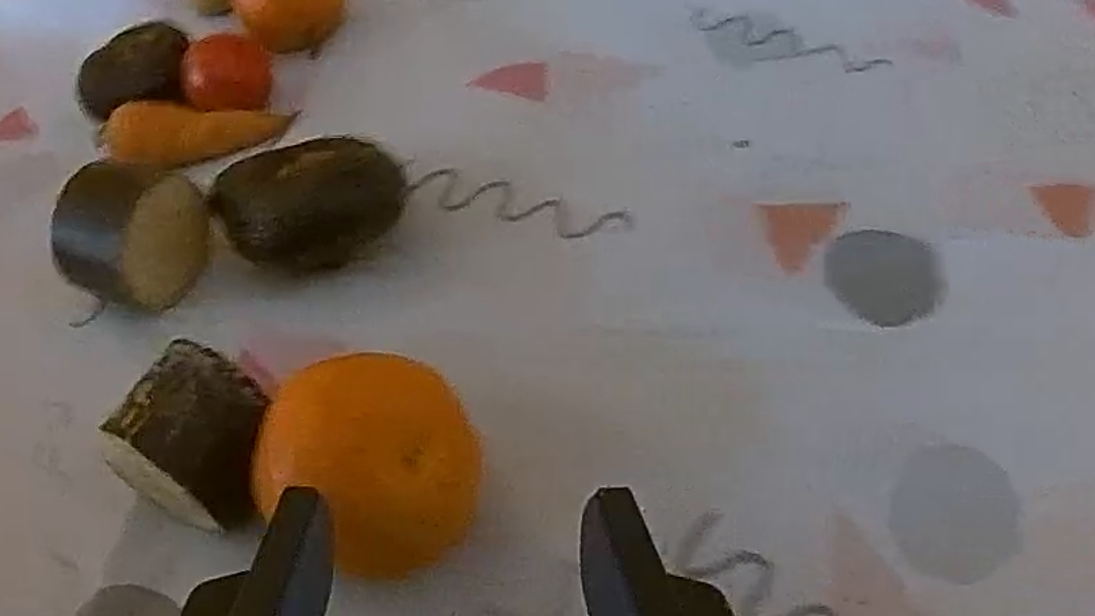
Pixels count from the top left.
Question: Which would a vertical shutter slit moving right-to-left across the frame expose first, the dark oval fruit @ column 311, row 203 or the dark round fruit @ column 131, row 68?
A) the dark oval fruit
B) the dark round fruit
Answer: A

Question: Splitting the image with a vertical line between the dark oval fruit @ column 311, row 203 and the dark round fruit @ column 131, row 68, is the dark oval fruit @ column 311, row 203 in the left or right part?
A) right
B) left
Answer: A

